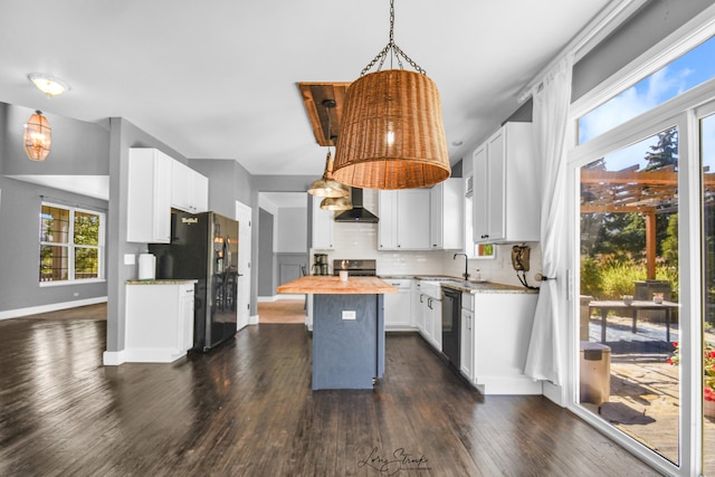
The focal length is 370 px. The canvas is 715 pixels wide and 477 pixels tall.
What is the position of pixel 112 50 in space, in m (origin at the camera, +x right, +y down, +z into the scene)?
(-1.86, -1.42, 2.78)

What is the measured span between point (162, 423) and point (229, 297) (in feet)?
8.64

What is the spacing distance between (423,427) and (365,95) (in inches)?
87.4

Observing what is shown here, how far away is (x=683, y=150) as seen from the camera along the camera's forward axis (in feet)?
6.28

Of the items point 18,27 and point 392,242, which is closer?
point 18,27

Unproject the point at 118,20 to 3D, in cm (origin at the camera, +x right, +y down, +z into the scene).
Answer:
(-157, -144, 242)

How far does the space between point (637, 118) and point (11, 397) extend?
16.5 ft

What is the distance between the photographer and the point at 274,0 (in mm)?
2217

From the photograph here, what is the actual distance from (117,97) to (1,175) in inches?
188

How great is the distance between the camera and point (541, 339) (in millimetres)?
2941

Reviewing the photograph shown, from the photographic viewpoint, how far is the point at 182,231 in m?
4.57

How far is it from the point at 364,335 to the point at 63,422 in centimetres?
229

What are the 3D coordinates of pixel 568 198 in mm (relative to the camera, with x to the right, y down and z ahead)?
(1667, -318, 2906)

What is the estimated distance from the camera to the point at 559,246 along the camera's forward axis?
2.91 meters

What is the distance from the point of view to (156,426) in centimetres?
252

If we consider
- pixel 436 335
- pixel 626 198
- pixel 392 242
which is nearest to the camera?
pixel 626 198

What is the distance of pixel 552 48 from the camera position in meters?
2.70

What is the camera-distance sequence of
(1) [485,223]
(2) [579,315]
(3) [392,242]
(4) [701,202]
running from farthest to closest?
1. (3) [392,242]
2. (1) [485,223]
3. (2) [579,315]
4. (4) [701,202]

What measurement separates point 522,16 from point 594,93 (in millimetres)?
803

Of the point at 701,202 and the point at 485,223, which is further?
the point at 485,223

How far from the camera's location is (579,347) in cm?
281

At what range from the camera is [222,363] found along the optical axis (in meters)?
4.02

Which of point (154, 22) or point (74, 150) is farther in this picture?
point (74, 150)
